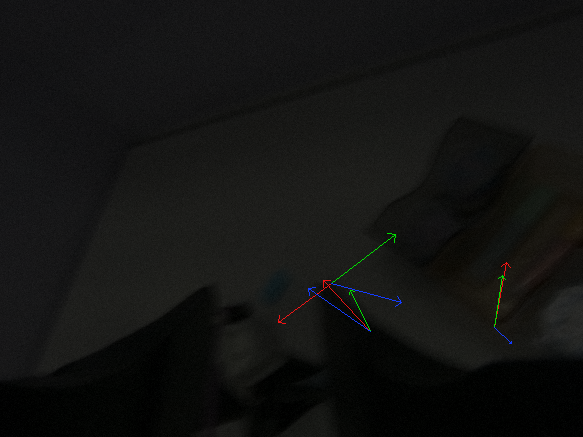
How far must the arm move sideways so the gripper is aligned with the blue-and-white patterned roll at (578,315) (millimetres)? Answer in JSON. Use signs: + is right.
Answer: {"right_mm": 218}
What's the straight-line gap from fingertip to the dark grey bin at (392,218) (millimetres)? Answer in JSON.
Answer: {"estimate_mm": 291}
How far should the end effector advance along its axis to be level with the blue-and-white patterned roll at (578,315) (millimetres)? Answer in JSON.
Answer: {"estimate_mm": 54}
